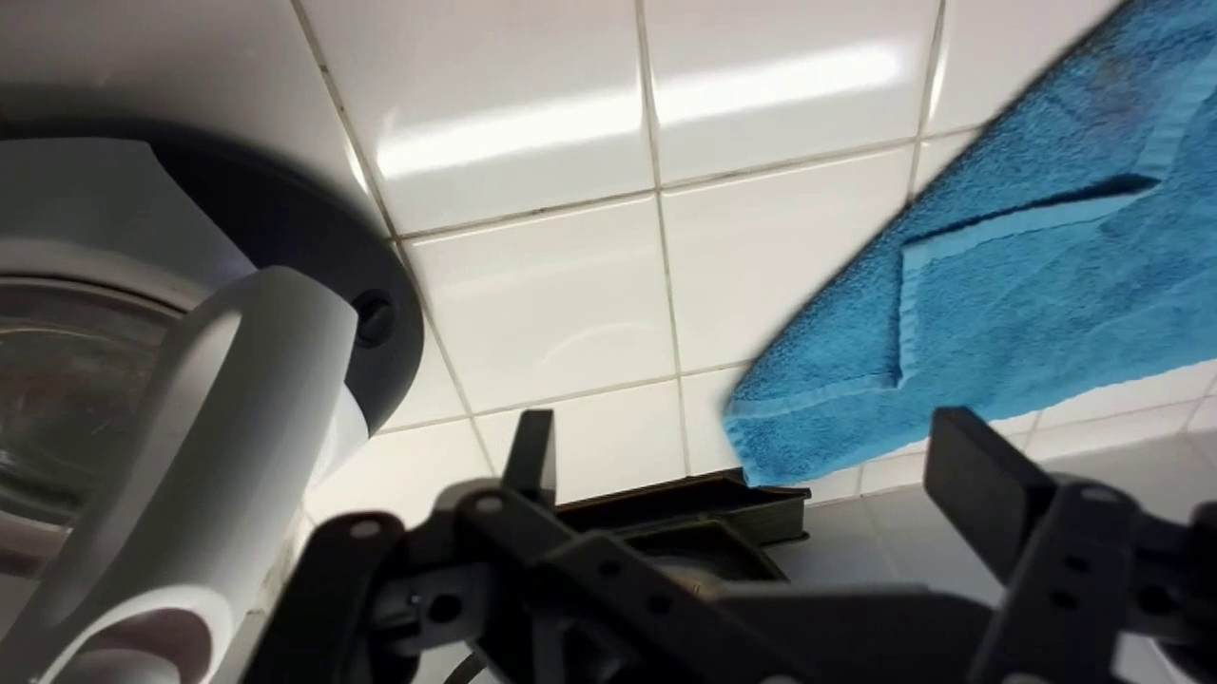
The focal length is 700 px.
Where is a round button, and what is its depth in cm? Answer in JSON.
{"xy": [375, 319], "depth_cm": 27.7}
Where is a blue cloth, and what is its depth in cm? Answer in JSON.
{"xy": [1028, 285], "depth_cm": 34.0}
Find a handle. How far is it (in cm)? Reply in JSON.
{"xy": [241, 418], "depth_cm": 17.3}
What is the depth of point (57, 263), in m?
0.218
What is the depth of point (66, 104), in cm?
24.0
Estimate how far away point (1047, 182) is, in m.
0.300
